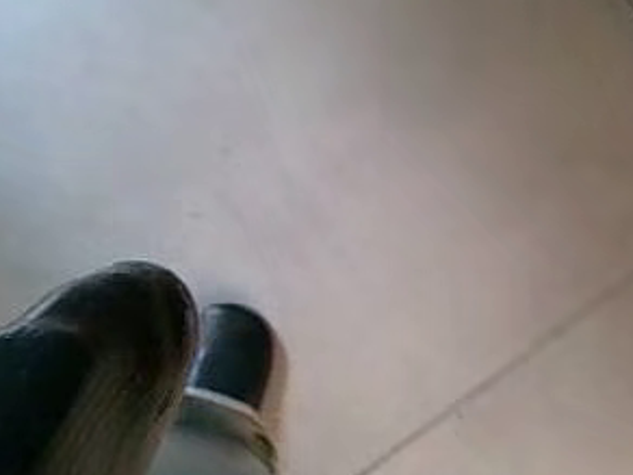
| less depth (point (79, 387) vs point (629, 24)) | point (79, 387) |
| estimated depth of point (493, 371) | 65 centimetres |
| distance camera to point (306, 146) | 64 centimetres |
| point (558, 443) distance from viewpoint | 66 centimetres |
| sensor-to-point (20, 244) distance | 64 centimetres |
| Euclidean point (79, 387)–point (493, 371) | 60 centimetres |
| point (623, 432) depth from viewpoint | 66 centimetres |
